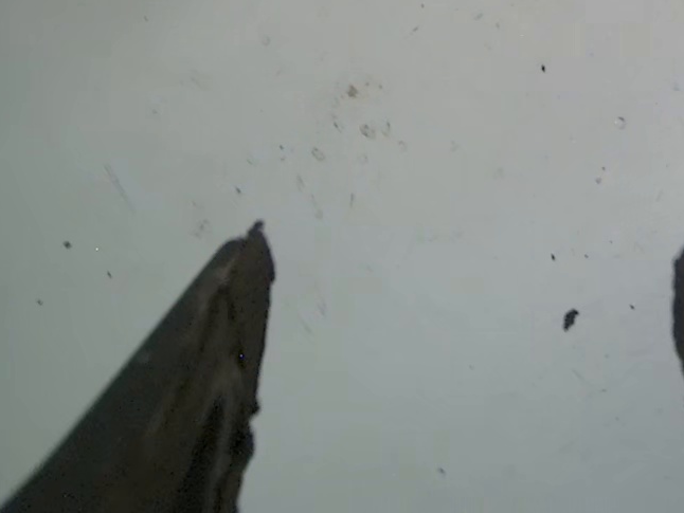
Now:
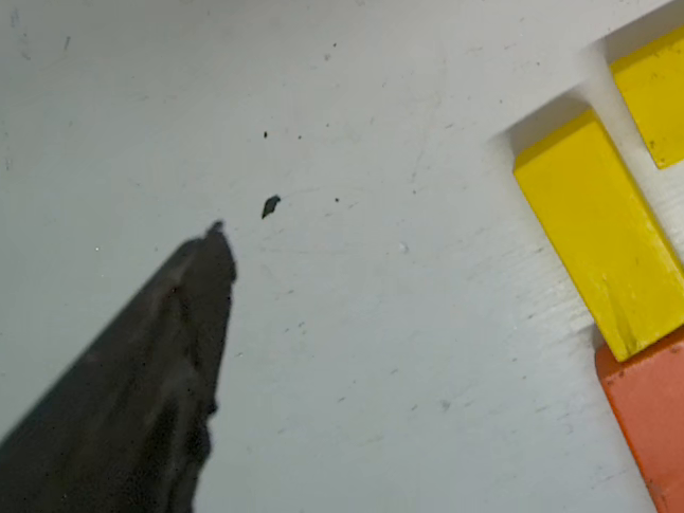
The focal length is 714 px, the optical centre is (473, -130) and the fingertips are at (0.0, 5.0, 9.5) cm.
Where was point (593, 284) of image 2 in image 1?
out of view
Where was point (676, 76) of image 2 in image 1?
out of view
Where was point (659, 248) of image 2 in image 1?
out of view
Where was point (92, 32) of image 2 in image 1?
[373, 187]
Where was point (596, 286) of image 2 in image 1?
out of view
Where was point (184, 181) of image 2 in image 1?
[485, 307]
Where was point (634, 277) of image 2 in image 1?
out of view
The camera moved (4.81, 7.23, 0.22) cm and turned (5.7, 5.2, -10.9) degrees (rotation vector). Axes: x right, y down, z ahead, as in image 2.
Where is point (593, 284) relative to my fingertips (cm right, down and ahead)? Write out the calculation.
In image 1: out of view, so can't triangulate
Estimated depth: about 21.4 cm
Right of the camera: about 3.6 cm
Down from the camera: about 11.6 cm
From the fingertips = (right, down, depth) - fingertips = (3.6, 11.6, 21.4) - (0.0, 5.0, 9.5) = (3.6, 6.6, 11.9) cm
Between the fingers? no
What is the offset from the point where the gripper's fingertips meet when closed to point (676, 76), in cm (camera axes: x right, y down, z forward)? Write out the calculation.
In image 1: out of view, so can't triangulate
Estimated depth: about 21.3 cm
Right of the camera: about 6.0 cm
Down from the camera: about 5.8 cm
From the fingertips = (right, down, depth) - fingertips = (6.0, 5.8, 21.3) - (0.0, 5.0, 9.5) = (6.0, 0.8, 11.8) cm
Between the fingers? no
